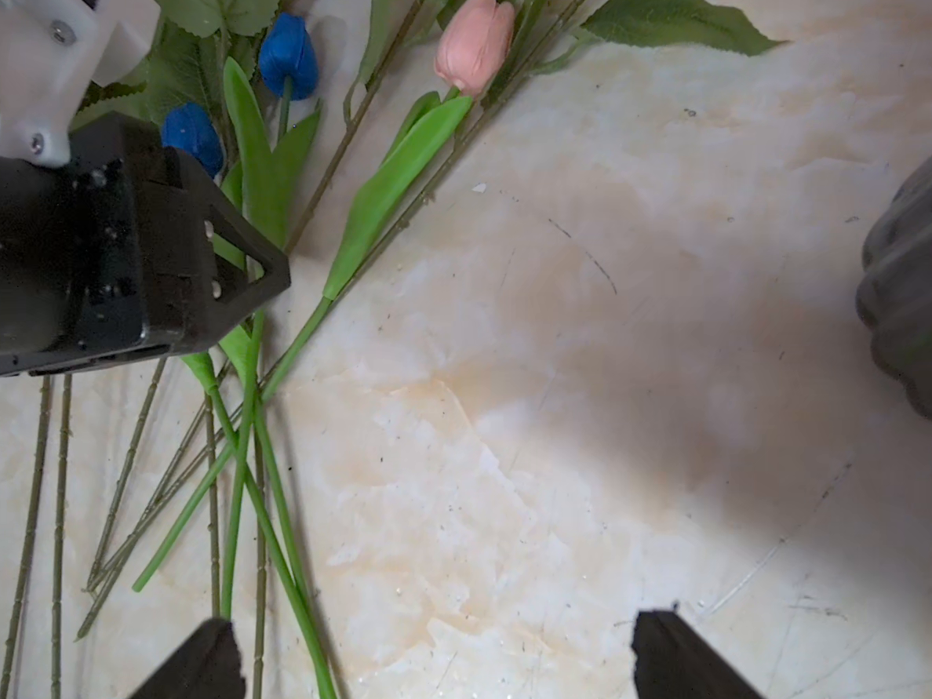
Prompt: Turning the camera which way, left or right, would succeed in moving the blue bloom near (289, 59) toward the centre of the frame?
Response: left

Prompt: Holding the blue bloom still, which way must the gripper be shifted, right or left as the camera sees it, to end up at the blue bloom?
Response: left

